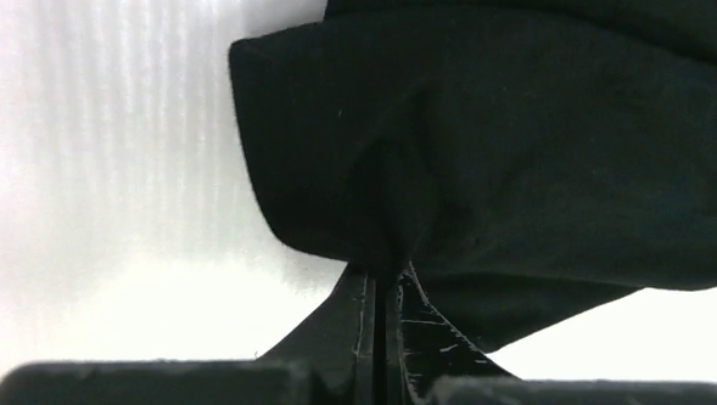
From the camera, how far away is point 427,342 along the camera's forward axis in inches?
3.37

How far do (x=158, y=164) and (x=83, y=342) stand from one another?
5.8 cm

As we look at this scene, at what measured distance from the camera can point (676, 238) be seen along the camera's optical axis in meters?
0.20

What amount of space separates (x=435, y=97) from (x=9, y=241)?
4.43 inches

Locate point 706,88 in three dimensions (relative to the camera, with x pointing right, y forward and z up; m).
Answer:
(0.112, 0.163, 0.037)

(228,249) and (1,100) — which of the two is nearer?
(1,100)

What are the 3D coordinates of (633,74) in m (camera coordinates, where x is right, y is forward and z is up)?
(0.084, 0.156, 0.039)

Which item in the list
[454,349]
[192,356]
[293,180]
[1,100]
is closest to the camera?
[454,349]

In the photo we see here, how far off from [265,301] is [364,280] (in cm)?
5.2

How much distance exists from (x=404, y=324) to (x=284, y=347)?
0.074ft

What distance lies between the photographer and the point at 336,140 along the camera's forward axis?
139mm

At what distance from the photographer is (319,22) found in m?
0.13

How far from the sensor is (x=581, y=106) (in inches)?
6.24

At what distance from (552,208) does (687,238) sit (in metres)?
0.07

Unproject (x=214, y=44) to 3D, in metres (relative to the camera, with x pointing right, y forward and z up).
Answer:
(-0.034, 0.125, 0.037)

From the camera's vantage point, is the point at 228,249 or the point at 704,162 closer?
the point at 228,249

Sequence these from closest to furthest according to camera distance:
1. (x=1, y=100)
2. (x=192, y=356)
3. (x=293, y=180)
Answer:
(x=1, y=100) → (x=293, y=180) → (x=192, y=356)

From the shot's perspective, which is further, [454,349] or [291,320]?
[291,320]

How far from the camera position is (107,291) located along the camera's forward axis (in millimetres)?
145

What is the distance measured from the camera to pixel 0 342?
14.2 centimetres

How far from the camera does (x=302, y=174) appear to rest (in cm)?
14.2

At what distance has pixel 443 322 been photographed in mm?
96

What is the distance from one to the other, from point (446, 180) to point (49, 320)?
0.12 m
